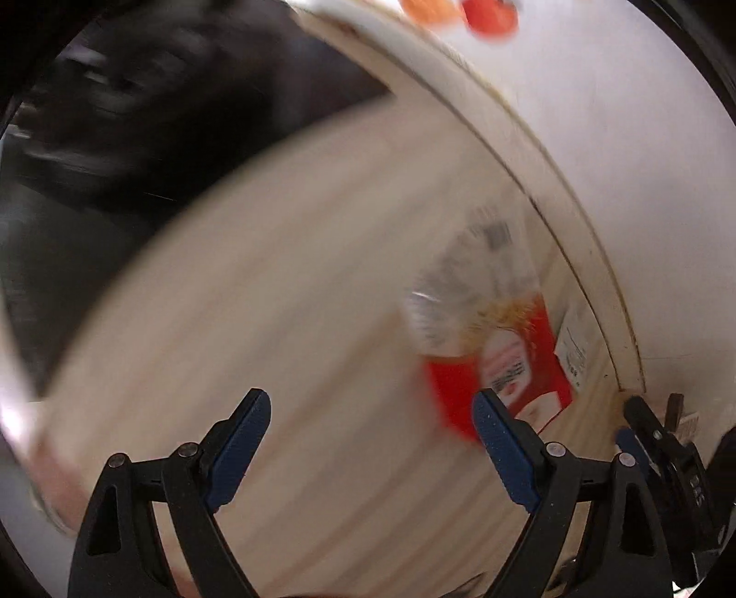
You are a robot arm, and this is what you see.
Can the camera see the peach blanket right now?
no
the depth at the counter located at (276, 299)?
about 217 millimetres
